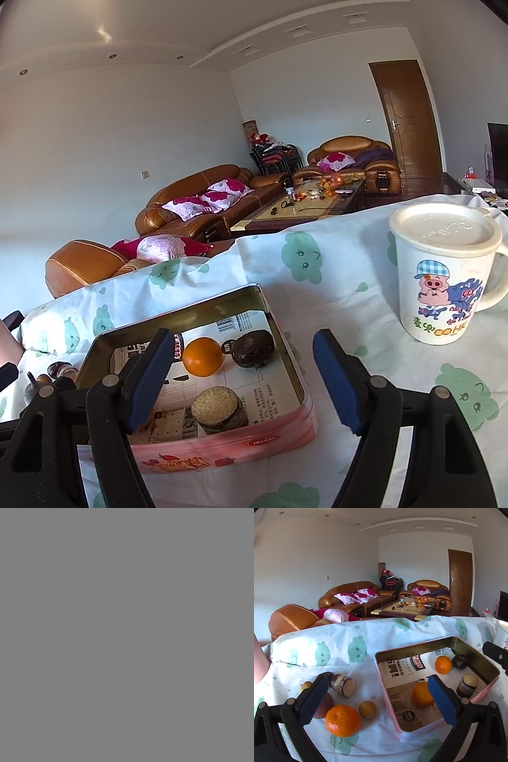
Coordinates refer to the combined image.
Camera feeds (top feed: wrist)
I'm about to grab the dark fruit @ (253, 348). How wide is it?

1.5 inches.

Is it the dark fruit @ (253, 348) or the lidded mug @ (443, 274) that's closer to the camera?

The lidded mug.

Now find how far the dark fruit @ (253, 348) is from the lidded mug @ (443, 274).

6.2 inches.

